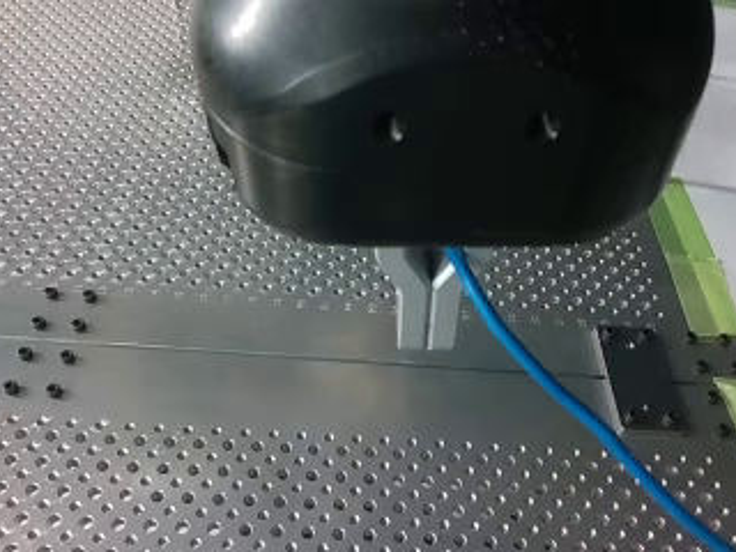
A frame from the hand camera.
Q: In this picture, how far from the camera is the spot at pixel (645, 293)? [cm] Just the number.
A: 62.2
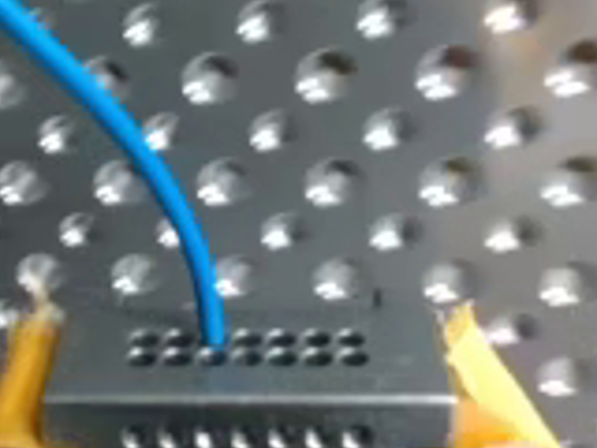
Q: In this picture, how far from the camera is the spot at pixel (229, 345)? [cm] Just the number.
A: 12.9
